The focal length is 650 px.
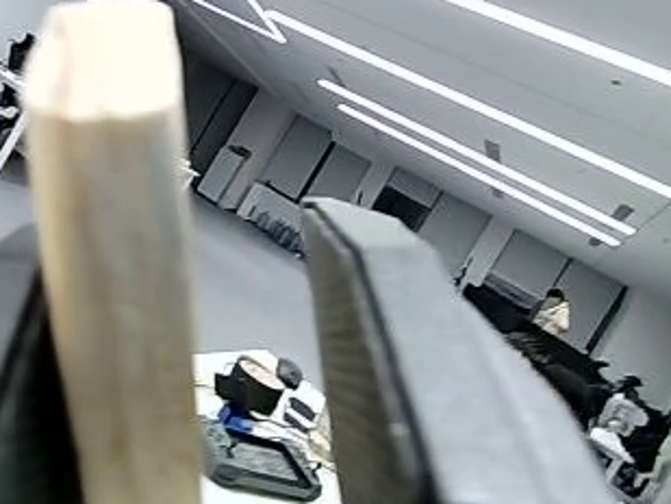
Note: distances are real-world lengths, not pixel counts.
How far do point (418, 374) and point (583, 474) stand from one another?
0.048ft

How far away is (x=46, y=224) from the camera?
5.9cm

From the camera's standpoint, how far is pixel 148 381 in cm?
6.6

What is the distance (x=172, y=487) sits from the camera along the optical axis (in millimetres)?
75

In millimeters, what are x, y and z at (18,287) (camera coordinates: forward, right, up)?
(63, -32, -4)

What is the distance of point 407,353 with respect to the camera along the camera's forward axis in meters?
0.06

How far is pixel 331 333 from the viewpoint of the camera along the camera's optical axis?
0.269 ft

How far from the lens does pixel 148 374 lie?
0.216 feet

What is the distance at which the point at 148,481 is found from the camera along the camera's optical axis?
0.244 feet

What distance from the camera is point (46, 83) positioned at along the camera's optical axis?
0.192 feet

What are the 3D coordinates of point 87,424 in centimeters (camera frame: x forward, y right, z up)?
(6.9, -2.7, -1.9)

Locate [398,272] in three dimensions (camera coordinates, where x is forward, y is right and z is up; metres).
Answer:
(0.072, 0.007, -0.002)

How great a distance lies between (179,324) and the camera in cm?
6.5
